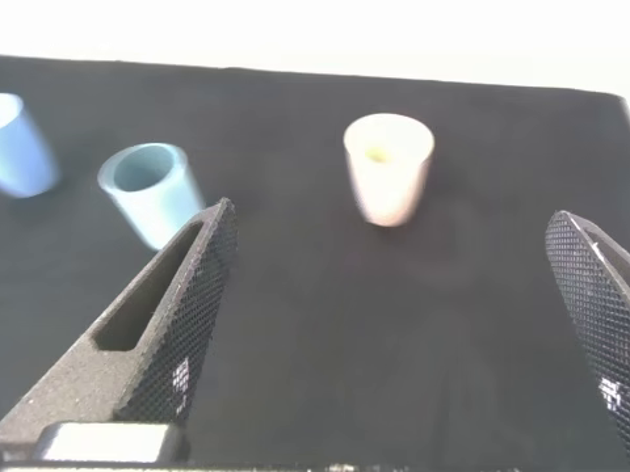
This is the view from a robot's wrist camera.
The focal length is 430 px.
Length of the cream-white cup? Answer: around 11.7 cm
Give me the width of the cream-white cup, please. Answer: around 8.0 cm
Checking: how far is the cream-white cup from my camera right now? Answer: around 39.4 cm
